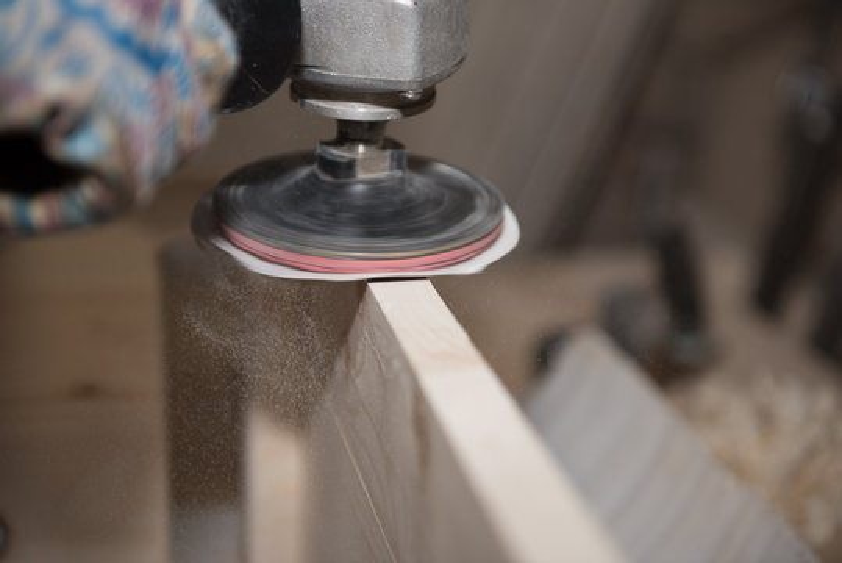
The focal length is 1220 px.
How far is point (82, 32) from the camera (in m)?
0.350
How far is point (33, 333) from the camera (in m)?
0.569
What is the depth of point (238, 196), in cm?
49.6
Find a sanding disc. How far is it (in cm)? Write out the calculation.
Location: (358, 215)
Endpoints: (214, 208), (502, 218)
Size in the image = √((502 - 214)² + (218 - 208)²) = 288 px
Real size ≈ 11.5 cm
Distance from the camera = focal length · real size / size in the image = 1220 · 11.5 / 288 = 48.7 cm
